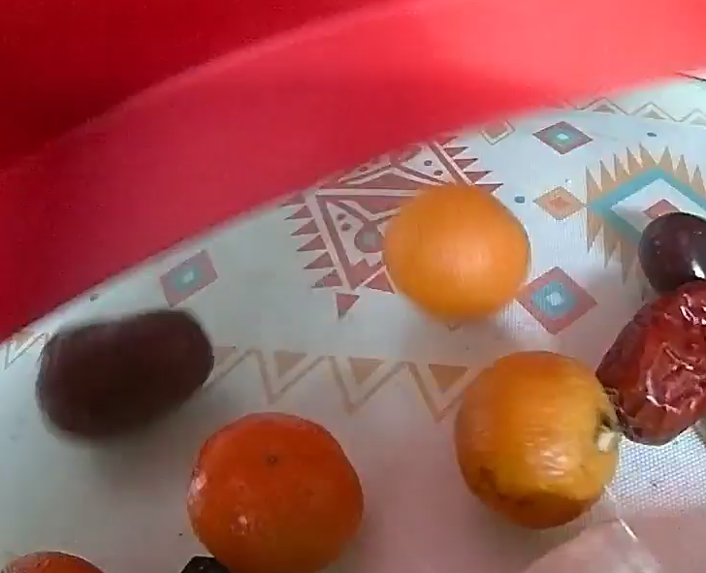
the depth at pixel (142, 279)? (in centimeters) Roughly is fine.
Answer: About 19 cm.
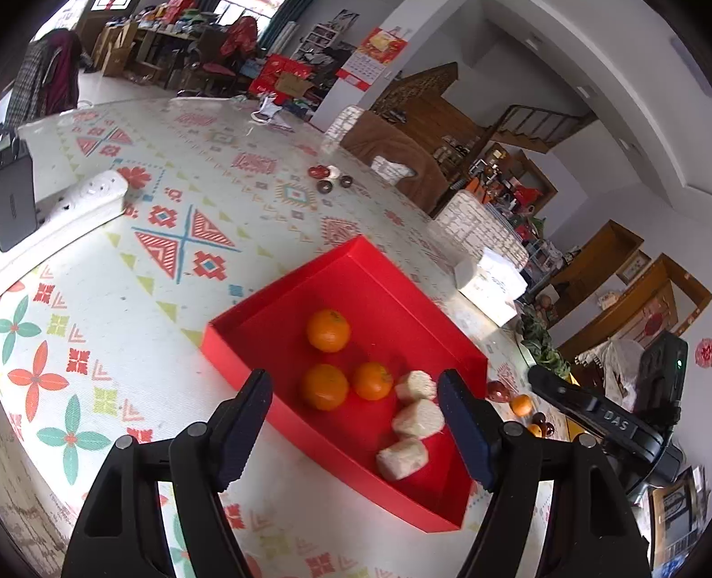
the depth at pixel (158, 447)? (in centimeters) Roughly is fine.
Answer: About 6 cm.
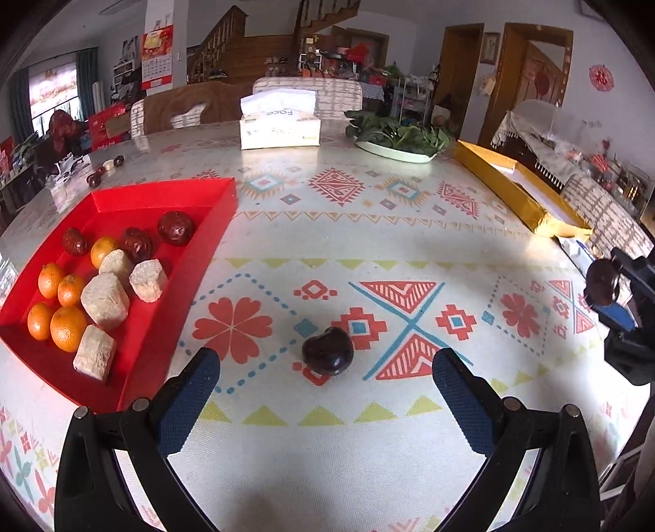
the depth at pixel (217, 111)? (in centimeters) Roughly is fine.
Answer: About 70 cm.
